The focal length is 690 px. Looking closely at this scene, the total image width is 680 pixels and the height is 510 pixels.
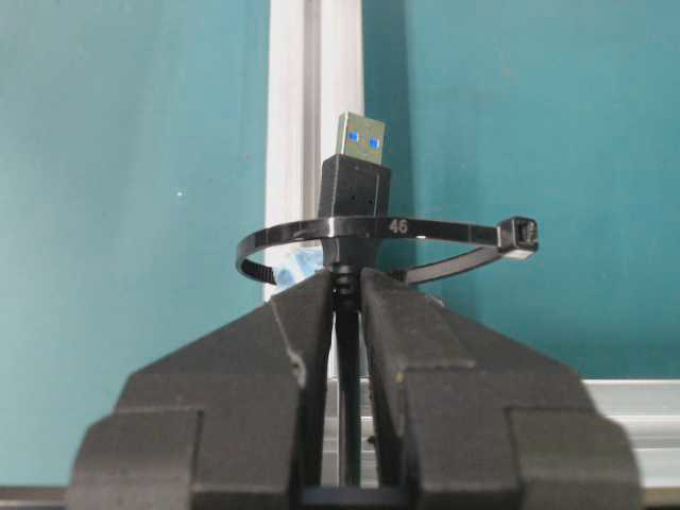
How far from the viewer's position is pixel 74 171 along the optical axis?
229 mm

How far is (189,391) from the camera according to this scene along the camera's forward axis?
8.6 cm

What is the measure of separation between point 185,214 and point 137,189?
18 millimetres

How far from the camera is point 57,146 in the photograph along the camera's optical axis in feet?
0.758

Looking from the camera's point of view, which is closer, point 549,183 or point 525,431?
point 525,431

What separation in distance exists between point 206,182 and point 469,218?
9.0 centimetres

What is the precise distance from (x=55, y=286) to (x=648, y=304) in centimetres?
19.4

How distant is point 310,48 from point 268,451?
6.59 inches

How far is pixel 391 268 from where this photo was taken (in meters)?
0.228

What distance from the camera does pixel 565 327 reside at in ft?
0.746

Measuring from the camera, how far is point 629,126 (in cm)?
25.6

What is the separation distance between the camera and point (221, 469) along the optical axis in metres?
0.078

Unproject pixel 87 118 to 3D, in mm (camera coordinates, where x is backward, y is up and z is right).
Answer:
(-235, 50, -85)

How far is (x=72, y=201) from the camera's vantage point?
0.739ft

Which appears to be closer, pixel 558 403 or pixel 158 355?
pixel 558 403

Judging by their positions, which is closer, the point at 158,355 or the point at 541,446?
the point at 541,446

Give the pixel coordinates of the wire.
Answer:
(352, 190)

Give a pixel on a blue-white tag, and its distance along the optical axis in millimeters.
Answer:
(303, 264), 185 millimeters

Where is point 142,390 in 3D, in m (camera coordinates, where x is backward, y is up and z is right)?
(-0.086, -0.016, -0.024)
